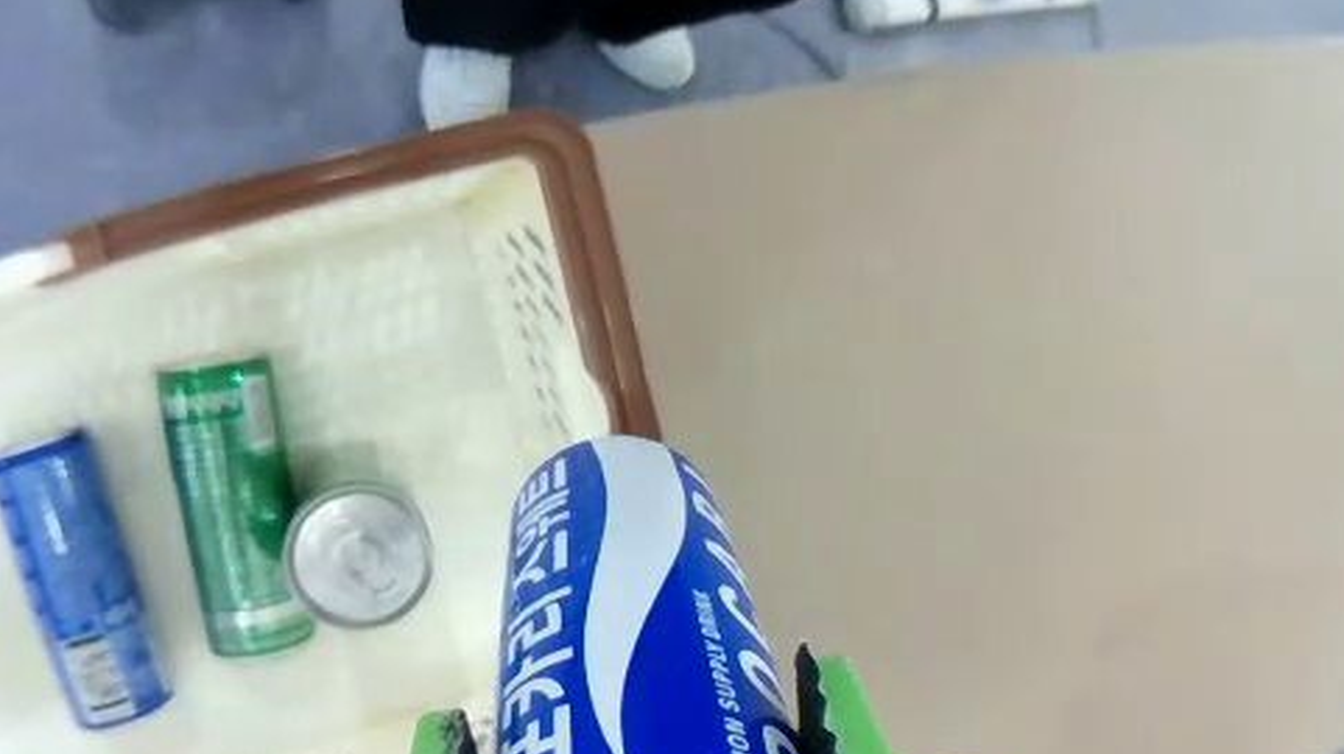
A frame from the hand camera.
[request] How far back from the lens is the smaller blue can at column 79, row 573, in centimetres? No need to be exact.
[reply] ~39 cm
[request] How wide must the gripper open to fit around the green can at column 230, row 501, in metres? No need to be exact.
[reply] ~0.05 m
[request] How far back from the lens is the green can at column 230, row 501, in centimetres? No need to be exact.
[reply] ~41 cm
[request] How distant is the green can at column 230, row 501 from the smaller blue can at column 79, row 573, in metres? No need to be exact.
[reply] ~0.08 m
